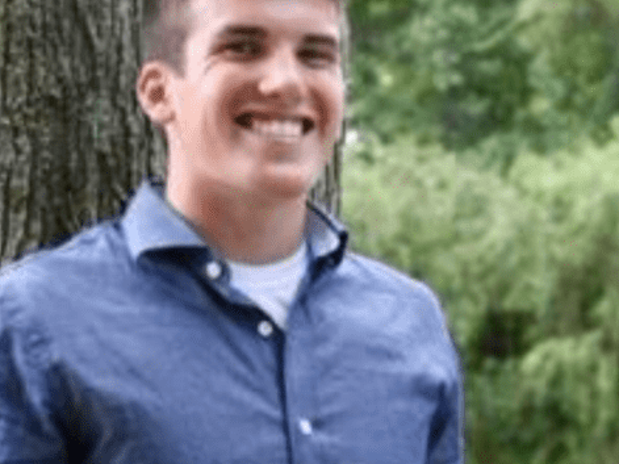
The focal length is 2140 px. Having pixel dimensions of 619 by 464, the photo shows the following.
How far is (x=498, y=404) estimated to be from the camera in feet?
41.4

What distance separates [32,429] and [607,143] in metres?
11.0

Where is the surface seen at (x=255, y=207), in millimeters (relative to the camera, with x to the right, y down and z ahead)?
(-55, -26, 2202)

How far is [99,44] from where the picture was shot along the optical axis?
254cm

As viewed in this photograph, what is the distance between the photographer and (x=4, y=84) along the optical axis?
2503 mm

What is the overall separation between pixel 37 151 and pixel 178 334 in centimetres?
44

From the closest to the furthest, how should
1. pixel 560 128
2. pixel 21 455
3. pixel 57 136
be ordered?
pixel 21 455 → pixel 57 136 → pixel 560 128

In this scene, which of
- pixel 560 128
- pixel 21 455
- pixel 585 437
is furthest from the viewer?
pixel 560 128

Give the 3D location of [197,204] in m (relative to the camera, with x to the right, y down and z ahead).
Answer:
(-0.12, -0.03, 2.22)

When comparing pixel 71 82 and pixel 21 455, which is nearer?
pixel 21 455

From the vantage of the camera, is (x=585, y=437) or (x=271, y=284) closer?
(x=271, y=284)

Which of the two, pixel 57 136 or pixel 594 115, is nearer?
pixel 57 136

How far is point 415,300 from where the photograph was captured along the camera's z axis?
95.9 inches

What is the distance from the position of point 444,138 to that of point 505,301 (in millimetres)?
4034

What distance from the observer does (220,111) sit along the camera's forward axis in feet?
7.04

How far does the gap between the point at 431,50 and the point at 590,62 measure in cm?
291

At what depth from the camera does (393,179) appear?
1242cm

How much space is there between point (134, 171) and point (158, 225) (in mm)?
350

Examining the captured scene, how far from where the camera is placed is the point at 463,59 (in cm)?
1659

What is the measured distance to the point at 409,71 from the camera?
670 inches

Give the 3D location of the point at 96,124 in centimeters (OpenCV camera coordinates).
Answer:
(-25, -13, 252)

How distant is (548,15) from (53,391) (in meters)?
11.4

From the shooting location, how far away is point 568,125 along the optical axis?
1483 centimetres
